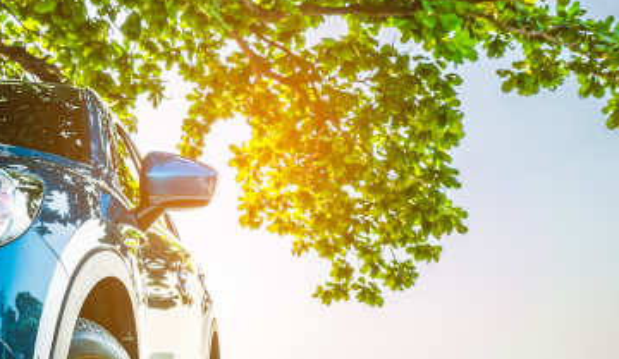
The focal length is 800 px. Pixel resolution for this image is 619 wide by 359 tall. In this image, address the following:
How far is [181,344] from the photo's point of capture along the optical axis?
3391 mm

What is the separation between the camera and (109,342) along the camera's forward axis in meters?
2.10

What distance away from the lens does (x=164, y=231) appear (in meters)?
3.58

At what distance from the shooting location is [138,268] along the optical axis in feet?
8.71

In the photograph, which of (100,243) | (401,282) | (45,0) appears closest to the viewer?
(100,243)

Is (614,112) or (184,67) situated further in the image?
(184,67)

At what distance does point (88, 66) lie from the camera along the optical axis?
8.26m

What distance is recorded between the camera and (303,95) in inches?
373

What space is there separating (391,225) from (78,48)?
4.83m

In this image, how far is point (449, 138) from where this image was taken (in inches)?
379

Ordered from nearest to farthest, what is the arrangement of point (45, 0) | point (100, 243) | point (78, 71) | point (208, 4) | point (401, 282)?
point (100, 243)
point (208, 4)
point (45, 0)
point (78, 71)
point (401, 282)

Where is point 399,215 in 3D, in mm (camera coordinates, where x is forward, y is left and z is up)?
(10508, -1147, -462)

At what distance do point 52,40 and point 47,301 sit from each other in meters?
7.22

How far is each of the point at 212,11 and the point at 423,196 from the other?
5.60m

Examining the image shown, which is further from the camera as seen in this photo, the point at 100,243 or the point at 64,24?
the point at 64,24

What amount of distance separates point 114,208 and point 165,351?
2.52 ft

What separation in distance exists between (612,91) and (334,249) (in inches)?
194

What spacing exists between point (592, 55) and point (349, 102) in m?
3.01

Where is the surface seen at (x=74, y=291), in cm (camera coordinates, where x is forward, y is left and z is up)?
(186, 55, -26)

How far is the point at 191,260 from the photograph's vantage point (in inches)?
163

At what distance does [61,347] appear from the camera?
1.74 metres

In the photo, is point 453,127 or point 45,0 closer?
point 45,0

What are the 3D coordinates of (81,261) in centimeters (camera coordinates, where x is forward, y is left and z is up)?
(195, 56, -21)
